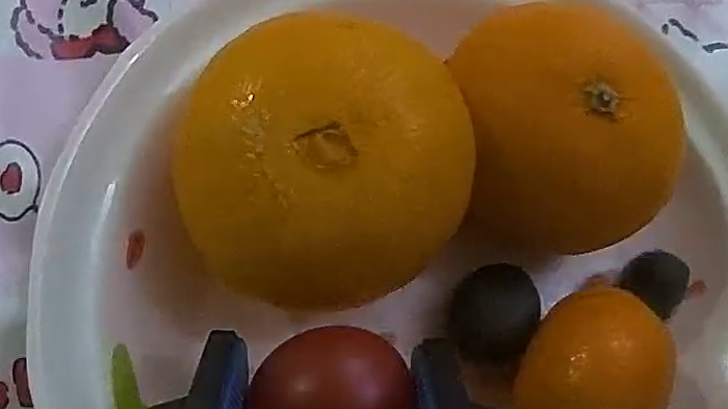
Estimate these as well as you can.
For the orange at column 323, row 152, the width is 6.0 cm.
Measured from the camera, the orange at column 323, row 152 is 11.2 cm away.
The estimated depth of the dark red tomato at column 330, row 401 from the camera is 10.9 cm.
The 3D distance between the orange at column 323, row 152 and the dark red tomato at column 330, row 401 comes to 4.4 cm.
